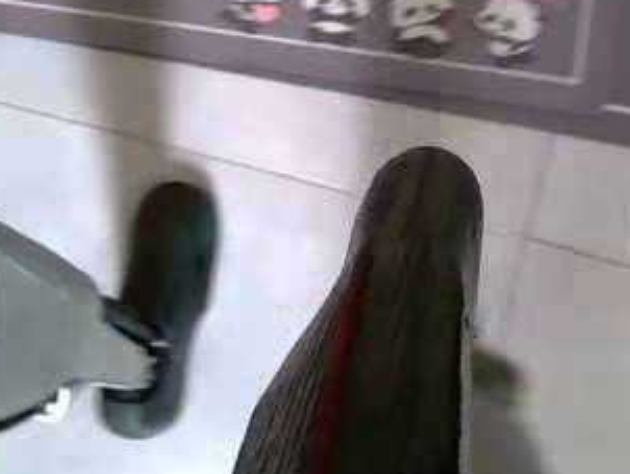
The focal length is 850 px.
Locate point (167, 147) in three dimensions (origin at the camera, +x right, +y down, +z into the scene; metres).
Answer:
(-0.118, -0.074, 0.711)

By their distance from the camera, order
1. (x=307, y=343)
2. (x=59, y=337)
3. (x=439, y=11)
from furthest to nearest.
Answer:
1. (x=439, y=11)
2. (x=59, y=337)
3. (x=307, y=343)

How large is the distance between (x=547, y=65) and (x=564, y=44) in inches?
0.80

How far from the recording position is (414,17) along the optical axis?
638mm

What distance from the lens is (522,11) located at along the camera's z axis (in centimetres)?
62.1

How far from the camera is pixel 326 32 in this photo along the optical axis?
658mm

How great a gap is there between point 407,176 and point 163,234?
0.609 metres

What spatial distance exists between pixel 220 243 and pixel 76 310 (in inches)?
8.28

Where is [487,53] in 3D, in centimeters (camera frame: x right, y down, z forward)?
(13.2, -14.1, 63.4)

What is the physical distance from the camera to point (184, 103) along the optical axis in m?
0.704

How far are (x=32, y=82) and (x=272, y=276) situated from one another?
258mm

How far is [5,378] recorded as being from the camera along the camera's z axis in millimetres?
437

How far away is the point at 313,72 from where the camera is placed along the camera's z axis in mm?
669

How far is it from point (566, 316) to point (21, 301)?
1.318 ft

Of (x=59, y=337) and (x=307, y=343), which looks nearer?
(x=307, y=343)

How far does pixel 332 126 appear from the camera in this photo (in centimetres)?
66.5

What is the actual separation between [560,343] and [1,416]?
40.0 centimetres

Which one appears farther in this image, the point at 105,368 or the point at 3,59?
the point at 3,59

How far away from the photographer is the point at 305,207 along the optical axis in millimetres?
677

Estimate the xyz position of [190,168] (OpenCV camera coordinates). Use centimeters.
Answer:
(-9.8, -5.6, 69.9)

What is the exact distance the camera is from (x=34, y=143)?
73.4 centimetres

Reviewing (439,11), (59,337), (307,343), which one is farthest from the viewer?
(439,11)
